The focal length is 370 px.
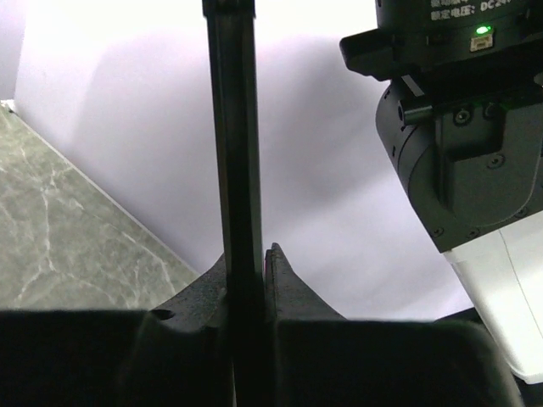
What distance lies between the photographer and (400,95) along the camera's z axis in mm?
159

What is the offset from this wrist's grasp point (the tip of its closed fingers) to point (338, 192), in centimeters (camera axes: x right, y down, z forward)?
(11.2, -3.5, 43.4)

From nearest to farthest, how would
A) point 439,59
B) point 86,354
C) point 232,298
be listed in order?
point 86,354
point 232,298
point 439,59

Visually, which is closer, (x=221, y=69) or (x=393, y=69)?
(x=221, y=69)

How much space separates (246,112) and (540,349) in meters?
0.272

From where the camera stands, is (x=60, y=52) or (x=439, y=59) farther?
(x=60, y=52)

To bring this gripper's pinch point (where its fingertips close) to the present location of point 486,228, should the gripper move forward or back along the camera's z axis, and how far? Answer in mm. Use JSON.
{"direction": "forward", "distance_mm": 20}

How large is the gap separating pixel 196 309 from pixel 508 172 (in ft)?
0.389

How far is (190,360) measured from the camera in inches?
1.85

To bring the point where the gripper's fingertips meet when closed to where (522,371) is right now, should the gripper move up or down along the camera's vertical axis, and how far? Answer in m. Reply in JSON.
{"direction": "down", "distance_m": 0.100}

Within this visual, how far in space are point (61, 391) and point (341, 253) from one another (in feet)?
2.009

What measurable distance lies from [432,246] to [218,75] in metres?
0.562

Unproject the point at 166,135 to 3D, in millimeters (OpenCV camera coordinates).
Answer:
(-158, -103, 556)

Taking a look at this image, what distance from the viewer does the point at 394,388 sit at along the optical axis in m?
0.030

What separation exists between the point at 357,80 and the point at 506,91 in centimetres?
41.3

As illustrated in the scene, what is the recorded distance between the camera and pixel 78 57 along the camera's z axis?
0.547 m

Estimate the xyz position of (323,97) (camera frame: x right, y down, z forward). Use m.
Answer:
(0.077, -0.155, 0.537)

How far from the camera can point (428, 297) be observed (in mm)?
596

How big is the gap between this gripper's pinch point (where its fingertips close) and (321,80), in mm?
433

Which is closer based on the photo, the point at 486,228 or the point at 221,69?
the point at 221,69

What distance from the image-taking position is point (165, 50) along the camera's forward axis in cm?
50.1

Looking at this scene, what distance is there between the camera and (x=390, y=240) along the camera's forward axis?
0.581 metres

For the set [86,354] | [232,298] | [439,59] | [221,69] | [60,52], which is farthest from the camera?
[60,52]

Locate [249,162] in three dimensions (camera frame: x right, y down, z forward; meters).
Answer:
(-0.005, -0.008, 0.075)

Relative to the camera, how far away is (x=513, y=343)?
9.23 inches

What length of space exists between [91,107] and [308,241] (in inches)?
16.35

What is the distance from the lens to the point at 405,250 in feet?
1.900
